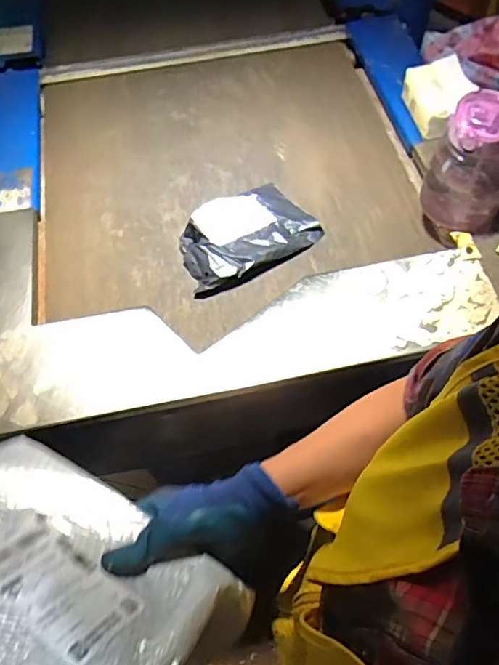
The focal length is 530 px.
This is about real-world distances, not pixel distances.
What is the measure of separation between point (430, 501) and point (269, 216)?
61.1cm

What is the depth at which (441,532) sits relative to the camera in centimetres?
28.4

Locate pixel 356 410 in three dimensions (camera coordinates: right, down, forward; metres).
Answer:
(0.102, 0.075, 0.504)

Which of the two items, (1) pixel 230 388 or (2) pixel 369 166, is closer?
(1) pixel 230 388

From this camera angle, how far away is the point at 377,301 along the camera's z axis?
743 mm

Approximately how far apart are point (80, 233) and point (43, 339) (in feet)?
0.749

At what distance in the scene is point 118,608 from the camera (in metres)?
0.408

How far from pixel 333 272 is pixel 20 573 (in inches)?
21.36

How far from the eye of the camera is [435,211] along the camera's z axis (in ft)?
2.660

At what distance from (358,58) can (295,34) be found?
0.464 ft

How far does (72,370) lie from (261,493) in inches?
13.69

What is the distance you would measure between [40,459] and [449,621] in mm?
401

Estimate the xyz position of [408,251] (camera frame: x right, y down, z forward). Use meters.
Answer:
(0.255, -0.129, 0.853)

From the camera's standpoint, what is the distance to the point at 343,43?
3.766ft

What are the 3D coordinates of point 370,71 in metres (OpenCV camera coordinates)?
(0.244, -0.521, 1.087)

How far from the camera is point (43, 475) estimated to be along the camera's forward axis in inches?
19.59

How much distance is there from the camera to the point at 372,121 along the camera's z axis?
3.328 ft

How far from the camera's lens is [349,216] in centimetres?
88.4

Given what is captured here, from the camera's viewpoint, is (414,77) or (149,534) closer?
(149,534)

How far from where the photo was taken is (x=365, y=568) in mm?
316

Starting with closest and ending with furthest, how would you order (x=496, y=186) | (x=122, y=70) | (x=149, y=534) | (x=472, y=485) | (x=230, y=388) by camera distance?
(x=472, y=485) → (x=149, y=534) → (x=230, y=388) → (x=496, y=186) → (x=122, y=70)

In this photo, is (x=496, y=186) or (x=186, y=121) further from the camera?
(x=186, y=121)

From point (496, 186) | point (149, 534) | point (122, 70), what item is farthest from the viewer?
point (122, 70)
